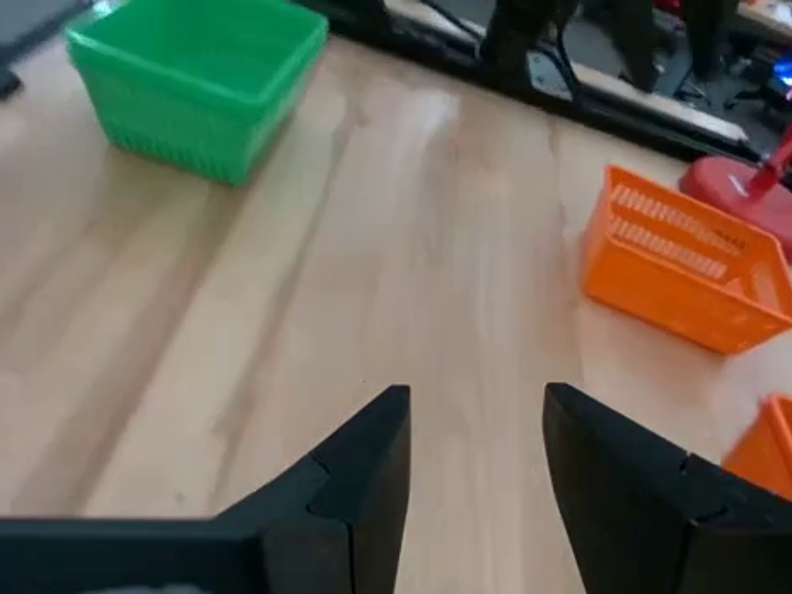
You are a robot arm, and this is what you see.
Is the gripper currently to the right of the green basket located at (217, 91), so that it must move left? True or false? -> True.
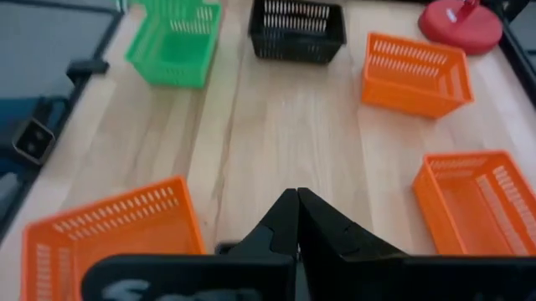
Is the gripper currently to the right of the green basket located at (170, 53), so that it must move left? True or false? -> True.
